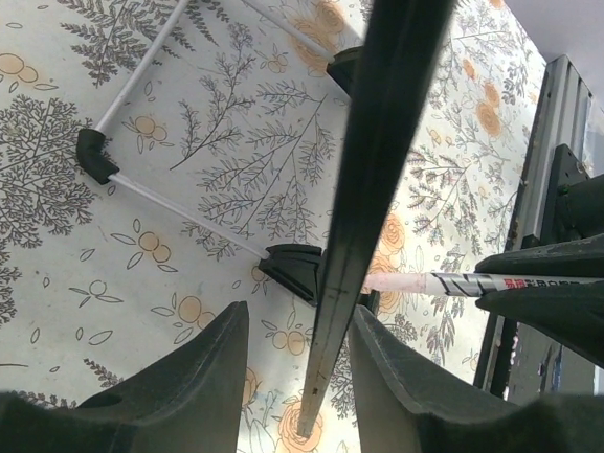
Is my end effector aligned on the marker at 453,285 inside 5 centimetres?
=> No.
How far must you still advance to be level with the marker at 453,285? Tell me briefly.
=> 2.9 centimetres.
